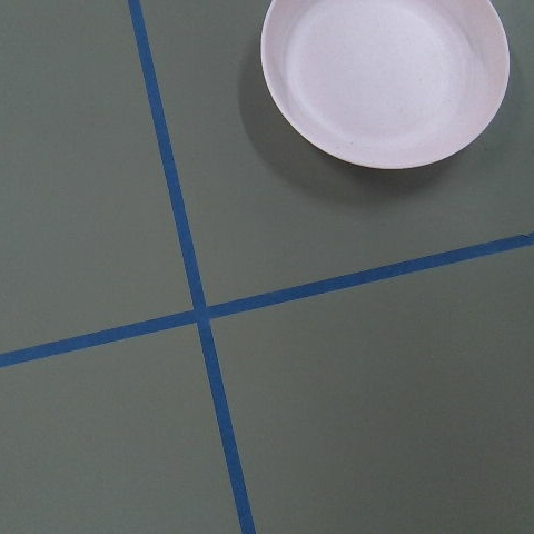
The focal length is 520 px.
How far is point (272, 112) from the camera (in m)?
0.432
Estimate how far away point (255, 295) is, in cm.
40.8
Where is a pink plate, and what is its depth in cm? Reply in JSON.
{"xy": [391, 83], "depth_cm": 43.2}
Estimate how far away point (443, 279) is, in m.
0.412
